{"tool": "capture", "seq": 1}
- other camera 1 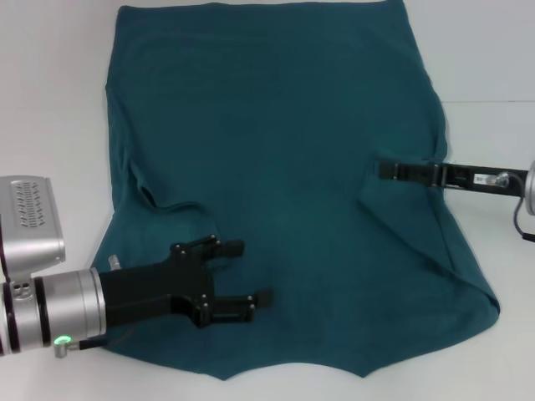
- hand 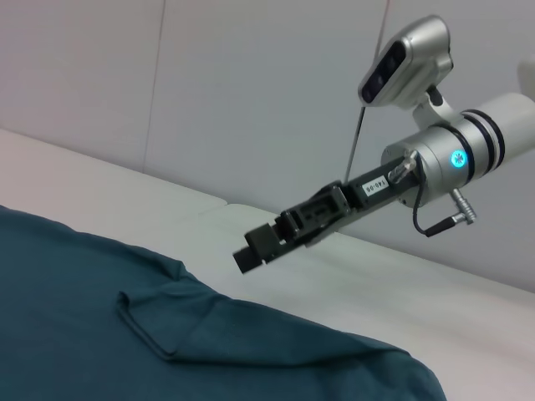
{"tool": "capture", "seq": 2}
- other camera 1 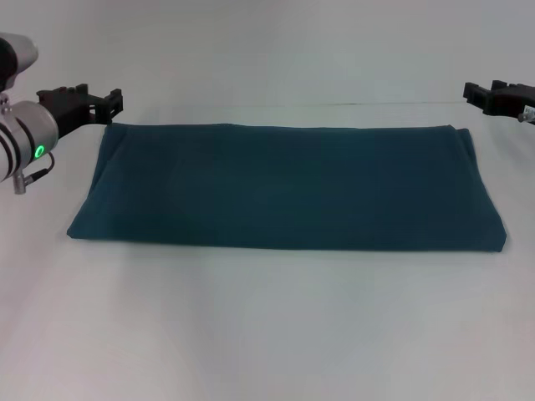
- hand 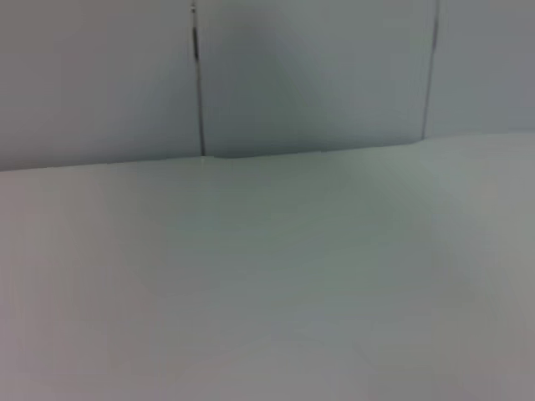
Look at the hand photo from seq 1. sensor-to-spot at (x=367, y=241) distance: 83.6 cm
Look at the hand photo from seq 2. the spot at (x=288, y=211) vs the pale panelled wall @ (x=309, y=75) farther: the pale panelled wall @ (x=309, y=75)
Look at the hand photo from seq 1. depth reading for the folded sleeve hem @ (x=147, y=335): 41.3 cm
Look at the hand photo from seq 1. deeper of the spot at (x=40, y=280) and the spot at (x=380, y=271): the spot at (x=380, y=271)
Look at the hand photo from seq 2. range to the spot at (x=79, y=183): 74.0 cm
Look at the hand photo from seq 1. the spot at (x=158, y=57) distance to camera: 92.4 cm
